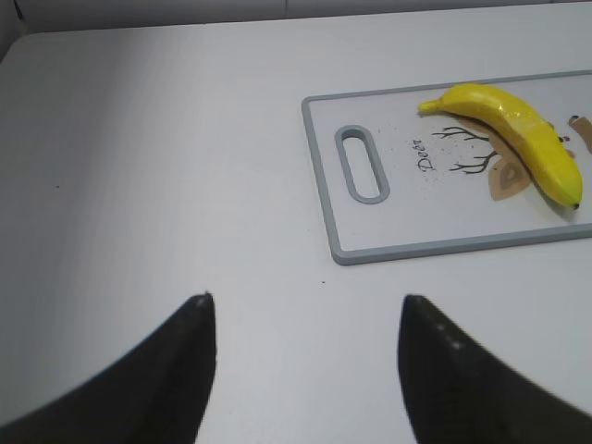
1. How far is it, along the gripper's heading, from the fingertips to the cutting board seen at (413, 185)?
Approximately 32cm
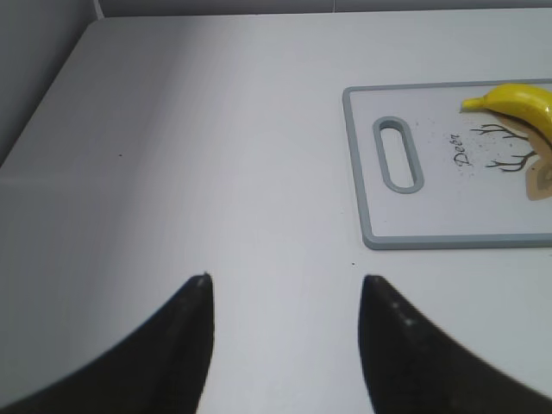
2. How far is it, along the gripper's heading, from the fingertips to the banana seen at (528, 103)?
Approximately 35cm
